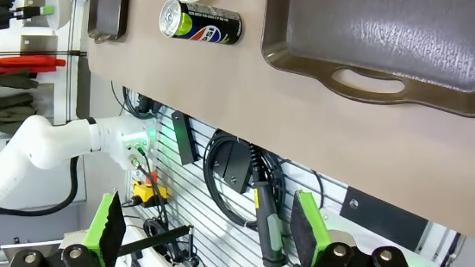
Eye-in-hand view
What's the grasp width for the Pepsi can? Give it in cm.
Approx. 4.9 cm
